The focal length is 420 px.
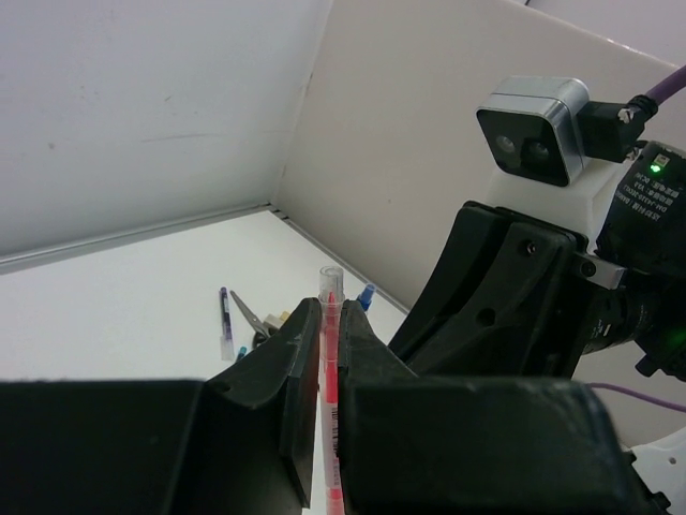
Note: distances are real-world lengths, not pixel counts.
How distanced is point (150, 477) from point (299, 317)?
9.3 centimetres

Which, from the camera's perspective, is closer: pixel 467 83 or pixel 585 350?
pixel 585 350

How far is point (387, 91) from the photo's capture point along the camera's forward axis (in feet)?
2.64

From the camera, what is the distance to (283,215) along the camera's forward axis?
1.00 m

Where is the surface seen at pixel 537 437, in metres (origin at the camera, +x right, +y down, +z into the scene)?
(0.015, 0.013, 0.032)

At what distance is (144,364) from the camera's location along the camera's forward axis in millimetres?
503

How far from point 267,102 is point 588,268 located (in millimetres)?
780

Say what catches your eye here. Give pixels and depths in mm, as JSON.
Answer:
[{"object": "blue pen", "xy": [225, 322], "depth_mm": 607}]

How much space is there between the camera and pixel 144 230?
0.74 metres

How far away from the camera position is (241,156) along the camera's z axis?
864 mm

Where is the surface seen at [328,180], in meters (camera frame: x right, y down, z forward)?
(-0.039, -0.183, 0.937)

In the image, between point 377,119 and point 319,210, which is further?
point 319,210

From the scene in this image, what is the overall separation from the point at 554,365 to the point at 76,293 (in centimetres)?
57.7

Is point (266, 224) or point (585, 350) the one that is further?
point (266, 224)

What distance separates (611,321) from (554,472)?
21.8 centimetres

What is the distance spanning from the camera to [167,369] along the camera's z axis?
0.51m

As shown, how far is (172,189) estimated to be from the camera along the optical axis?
76.7 centimetres

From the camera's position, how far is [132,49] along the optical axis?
1.865 ft
